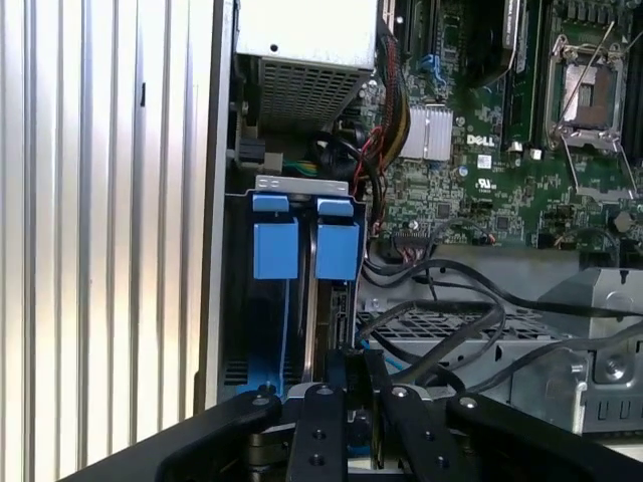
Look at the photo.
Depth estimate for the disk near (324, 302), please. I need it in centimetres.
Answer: 19.7
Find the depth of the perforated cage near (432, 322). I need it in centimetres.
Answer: 31.2
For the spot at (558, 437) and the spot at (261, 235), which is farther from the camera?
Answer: spot at (261, 235)
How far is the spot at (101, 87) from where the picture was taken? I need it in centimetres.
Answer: 31.1
